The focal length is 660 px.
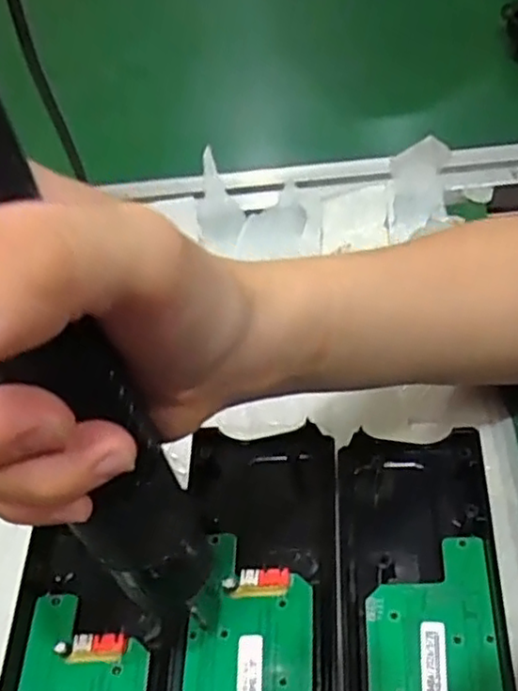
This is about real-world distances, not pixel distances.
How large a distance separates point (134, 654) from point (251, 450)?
0.111 meters

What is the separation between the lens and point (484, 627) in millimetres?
250

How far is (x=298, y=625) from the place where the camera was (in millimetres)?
265

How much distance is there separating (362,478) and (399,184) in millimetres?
217

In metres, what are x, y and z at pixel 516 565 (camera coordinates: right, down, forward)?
(0.118, 0.100, 0.277)

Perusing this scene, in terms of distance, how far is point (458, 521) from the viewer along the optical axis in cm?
29.2

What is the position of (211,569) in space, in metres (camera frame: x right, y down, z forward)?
(-0.022, 0.101, 0.288)

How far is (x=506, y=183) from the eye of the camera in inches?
18.12

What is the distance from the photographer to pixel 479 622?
0.252 m

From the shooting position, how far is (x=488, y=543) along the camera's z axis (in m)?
0.274

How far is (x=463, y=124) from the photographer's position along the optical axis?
1.955ft

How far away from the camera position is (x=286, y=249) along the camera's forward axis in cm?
45.6

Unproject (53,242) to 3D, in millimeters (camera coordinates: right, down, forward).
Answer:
(-35, -15, 131)

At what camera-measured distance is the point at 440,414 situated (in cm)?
33.8

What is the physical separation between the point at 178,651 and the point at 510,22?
1.633ft
